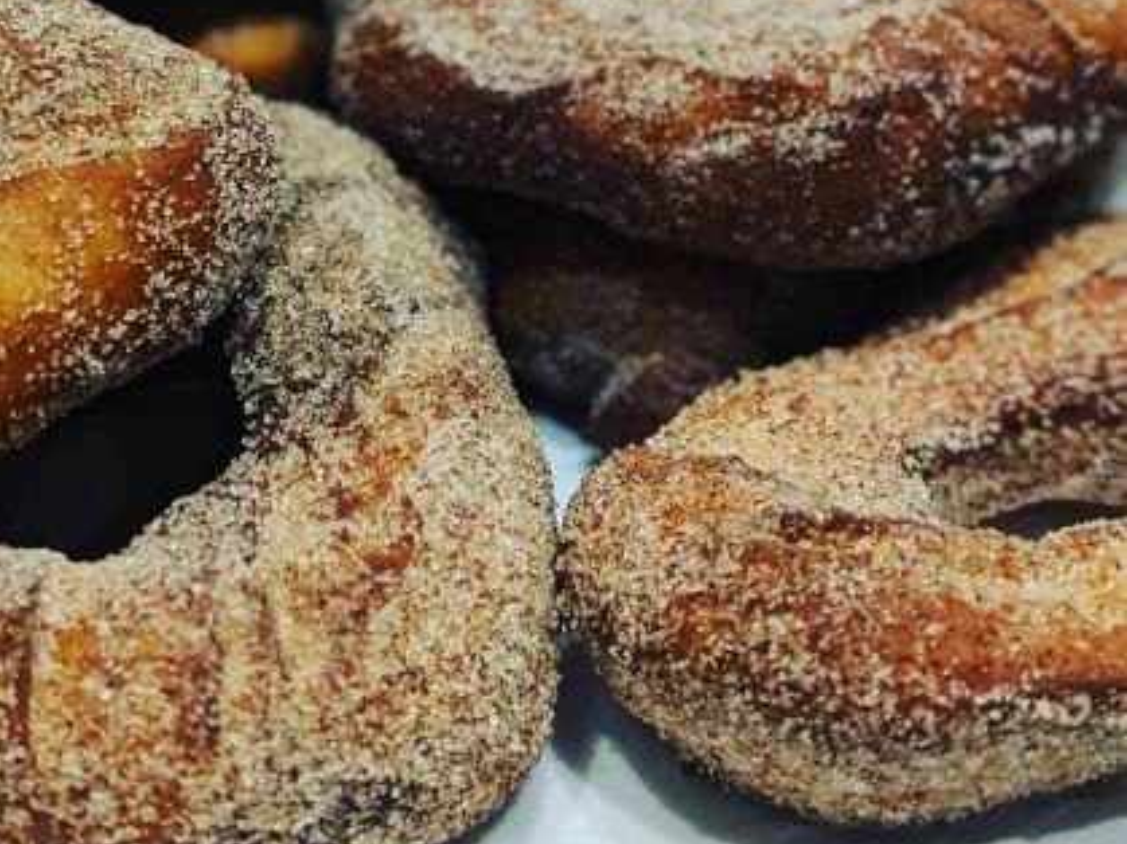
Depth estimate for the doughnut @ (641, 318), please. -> 384 millimeters.
